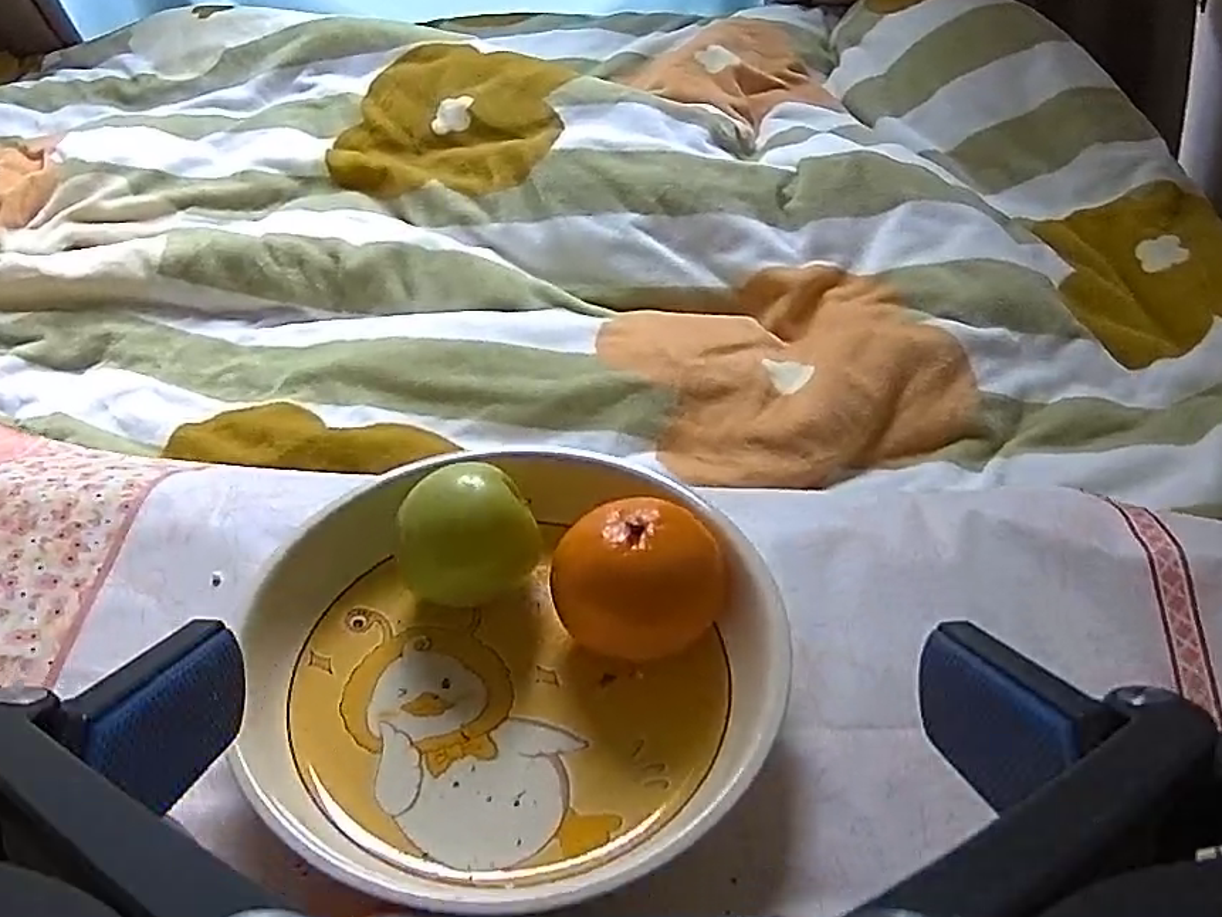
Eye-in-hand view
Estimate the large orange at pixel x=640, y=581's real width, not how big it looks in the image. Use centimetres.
It measures about 6.2 cm.
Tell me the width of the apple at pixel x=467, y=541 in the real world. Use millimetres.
Roughly 54 mm.
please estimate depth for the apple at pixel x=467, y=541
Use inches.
Roughly 15.2 in from the viewpoint.
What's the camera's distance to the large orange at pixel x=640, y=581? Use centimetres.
Depth: 36.2 cm.
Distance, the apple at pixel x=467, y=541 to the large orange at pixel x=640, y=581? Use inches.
My estimate is 2.6 in.
